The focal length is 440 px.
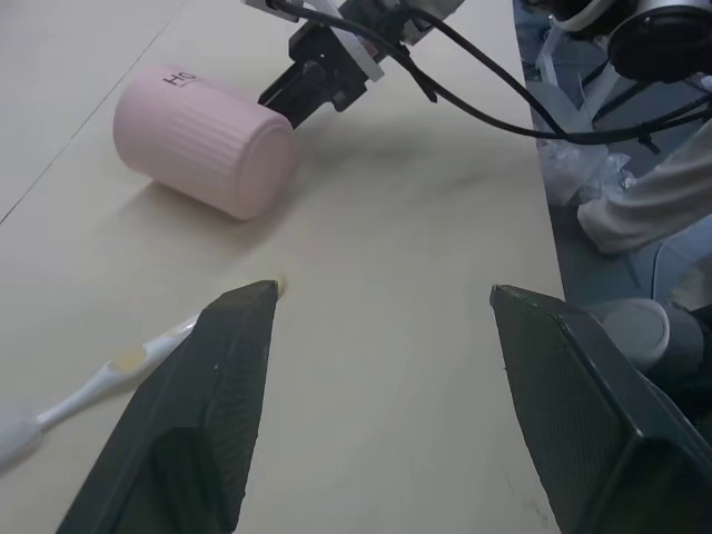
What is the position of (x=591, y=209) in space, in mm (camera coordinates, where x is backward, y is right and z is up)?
(-1120, 606, 152)

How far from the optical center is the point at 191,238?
0.305 meters

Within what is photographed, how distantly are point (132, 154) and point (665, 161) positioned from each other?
1094 mm

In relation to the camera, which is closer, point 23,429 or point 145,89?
point 23,429

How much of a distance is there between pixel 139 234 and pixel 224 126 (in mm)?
102

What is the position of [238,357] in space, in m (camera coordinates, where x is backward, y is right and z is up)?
(-0.071, -0.019, -0.015)

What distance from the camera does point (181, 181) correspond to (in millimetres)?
286

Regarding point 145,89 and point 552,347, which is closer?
point 552,347

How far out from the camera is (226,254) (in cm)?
29.9

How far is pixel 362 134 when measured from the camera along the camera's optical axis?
1.221 feet

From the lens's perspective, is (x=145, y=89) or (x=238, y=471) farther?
(x=145, y=89)

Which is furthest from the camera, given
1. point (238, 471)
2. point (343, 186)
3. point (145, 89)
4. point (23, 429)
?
point (343, 186)

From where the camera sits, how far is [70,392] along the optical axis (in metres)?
0.238

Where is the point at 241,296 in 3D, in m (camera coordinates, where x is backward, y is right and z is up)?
(-0.087, -0.023, -0.006)

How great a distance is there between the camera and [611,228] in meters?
1.072

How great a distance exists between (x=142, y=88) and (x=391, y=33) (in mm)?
165

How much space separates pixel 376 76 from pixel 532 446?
282mm

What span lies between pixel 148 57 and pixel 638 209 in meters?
1.045

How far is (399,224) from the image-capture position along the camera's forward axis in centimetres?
32.0

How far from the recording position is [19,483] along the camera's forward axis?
0.212 metres

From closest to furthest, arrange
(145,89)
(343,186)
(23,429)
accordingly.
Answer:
(23,429) < (145,89) < (343,186)

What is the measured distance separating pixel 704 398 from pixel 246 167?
0.404 m

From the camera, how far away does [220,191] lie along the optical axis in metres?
0.277
